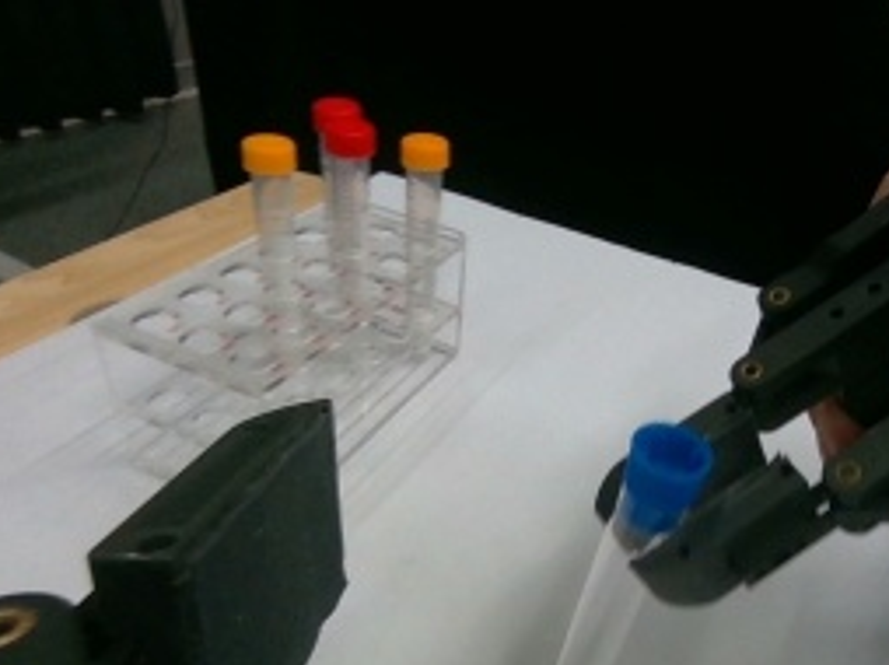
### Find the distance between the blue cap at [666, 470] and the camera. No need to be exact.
15 centimetres.

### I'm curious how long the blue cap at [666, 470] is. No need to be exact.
2 centimetres.

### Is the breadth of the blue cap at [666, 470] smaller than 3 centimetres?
Yes.

